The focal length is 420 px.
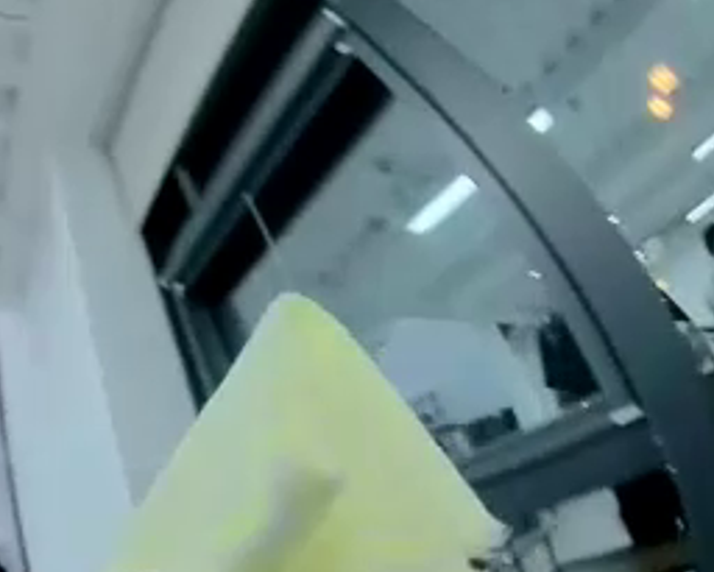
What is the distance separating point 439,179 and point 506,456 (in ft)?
1.60

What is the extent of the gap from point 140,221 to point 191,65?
0.50m

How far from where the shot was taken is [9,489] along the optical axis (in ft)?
12.77

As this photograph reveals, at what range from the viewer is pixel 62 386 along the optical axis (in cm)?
112.1

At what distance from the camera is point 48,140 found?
126.5cm

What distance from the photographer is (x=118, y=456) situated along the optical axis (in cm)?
80.7

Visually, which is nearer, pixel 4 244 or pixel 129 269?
pixel 129 269

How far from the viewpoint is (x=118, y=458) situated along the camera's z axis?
0.81 metres

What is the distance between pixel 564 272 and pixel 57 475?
5.488 feet

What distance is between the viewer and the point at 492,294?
0.77 metres

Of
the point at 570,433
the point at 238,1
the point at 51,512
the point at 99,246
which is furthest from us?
the point at 51,512

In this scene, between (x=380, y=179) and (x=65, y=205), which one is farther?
(x=65, y=205)

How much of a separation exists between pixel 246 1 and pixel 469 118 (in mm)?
603

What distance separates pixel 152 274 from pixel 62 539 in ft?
3.85

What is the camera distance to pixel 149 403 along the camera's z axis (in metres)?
0.94

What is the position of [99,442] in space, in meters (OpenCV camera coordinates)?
(-0.643, 0.397, 0.890)

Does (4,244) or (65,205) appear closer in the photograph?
(65,205)

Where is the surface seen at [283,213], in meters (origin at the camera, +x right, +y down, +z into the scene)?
(-0.172, -0.179, 1.046)

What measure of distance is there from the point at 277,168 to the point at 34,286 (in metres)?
1.23

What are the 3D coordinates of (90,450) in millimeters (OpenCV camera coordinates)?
(-709, 447, 935)

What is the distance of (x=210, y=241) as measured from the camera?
1.07m

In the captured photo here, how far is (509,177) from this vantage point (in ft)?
1.98

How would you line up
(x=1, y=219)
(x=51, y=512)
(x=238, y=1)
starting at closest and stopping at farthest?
(x=238, y=1), (x=51, y=512), (x=1, y=219)
